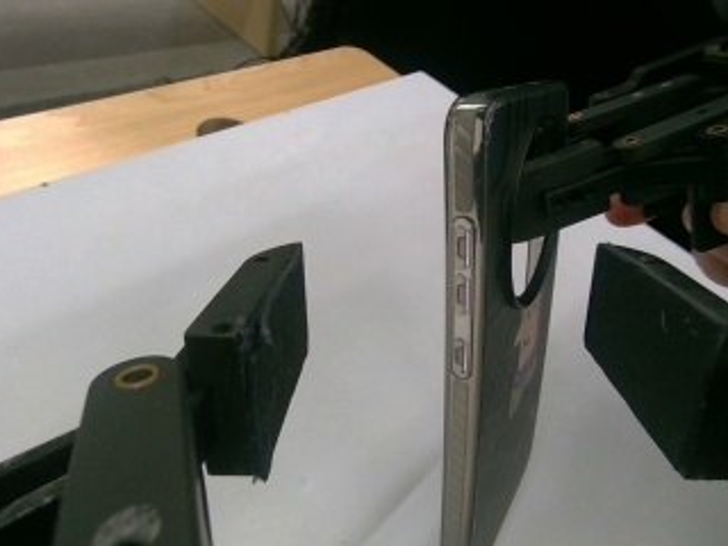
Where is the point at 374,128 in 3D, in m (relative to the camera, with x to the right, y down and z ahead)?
(0.010, -0.134, 0.460)

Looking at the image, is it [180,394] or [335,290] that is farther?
[335,290]

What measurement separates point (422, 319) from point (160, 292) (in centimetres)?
16.0

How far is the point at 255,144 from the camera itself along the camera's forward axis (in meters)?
0.405

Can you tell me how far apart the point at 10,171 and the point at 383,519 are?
339mm

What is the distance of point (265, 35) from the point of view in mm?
1851

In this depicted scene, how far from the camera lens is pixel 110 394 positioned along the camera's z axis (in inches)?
2.75

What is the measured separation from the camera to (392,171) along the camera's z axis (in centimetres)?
42.2

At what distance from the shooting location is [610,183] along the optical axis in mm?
143

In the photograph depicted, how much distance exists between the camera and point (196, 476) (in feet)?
0.189

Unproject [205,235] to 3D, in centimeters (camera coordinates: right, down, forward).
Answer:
(-10.3, -2.5, 33.0)

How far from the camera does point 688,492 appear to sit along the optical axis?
28.1cm

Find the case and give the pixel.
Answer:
(467, 299)

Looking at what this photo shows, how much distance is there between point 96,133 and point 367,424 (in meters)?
0.316

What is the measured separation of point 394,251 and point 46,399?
8.73 inches

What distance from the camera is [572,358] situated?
32.9 centimetres

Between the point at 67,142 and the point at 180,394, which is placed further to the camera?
the point at 67,142

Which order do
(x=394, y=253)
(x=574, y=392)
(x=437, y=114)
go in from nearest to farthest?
(x=574, y=392) → (x=394, y=253) → (x=437, y=114)
